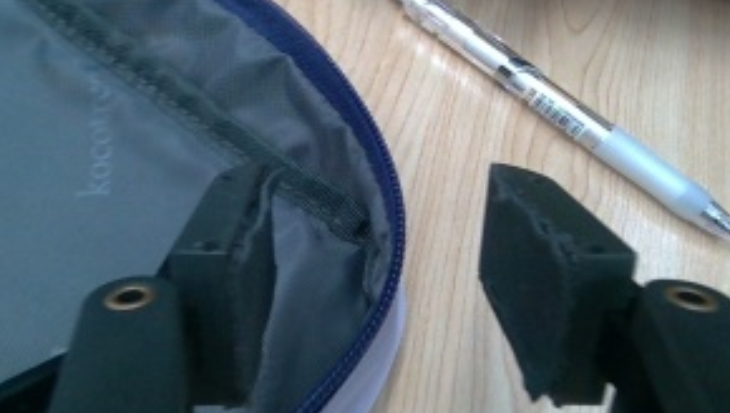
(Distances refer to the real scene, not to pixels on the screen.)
Distance (point (363, 81), point (210, 109)) - 5.9 cm
d(point (592, 285), point (129, 333)) - 6.3 cm
camera depth of point (592, 285) - 7.8 cm
point (129, 333) observed depth - 6.7 cm
3D dist point (323, 273) to point (197, 326) - 6.6 cm
distant one of point (323, 273), point (529, 210) - Point (323, 273)
sensor-to-point (210, 109) distance - 15.4 cm
point (197, 326) depth - 7.7 cm
